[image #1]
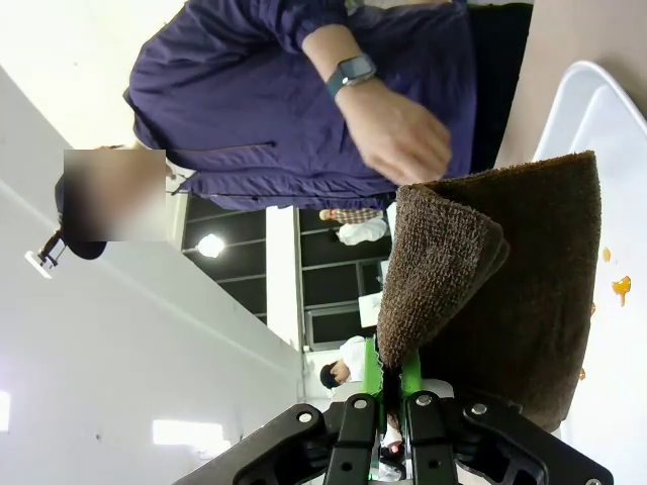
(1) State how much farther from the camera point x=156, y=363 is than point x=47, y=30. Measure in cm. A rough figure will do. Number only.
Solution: 87
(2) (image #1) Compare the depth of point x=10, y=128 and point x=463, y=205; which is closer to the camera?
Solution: point x=463, y=205
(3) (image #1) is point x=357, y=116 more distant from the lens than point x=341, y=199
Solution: No
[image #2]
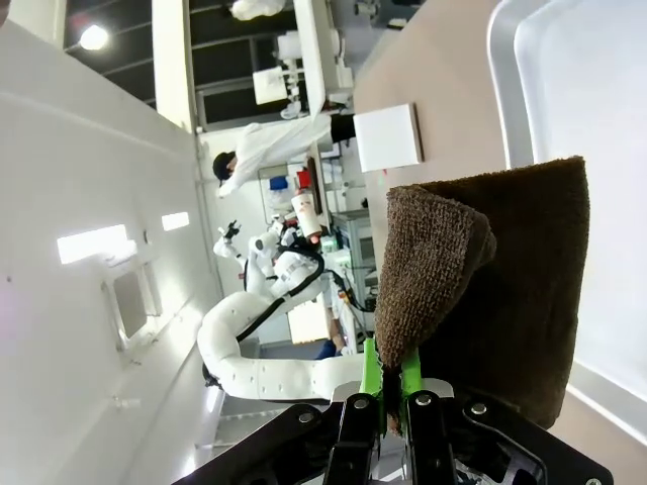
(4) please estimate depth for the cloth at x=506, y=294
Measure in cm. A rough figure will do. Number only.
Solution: 13
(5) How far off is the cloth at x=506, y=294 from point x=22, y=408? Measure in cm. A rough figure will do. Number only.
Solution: 213
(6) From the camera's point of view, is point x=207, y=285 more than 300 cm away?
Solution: Yes
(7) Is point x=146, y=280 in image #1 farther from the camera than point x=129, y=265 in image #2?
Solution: No
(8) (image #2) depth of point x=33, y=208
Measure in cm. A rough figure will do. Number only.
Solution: 173
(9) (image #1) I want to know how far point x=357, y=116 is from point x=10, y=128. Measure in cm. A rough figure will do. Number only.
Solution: 196
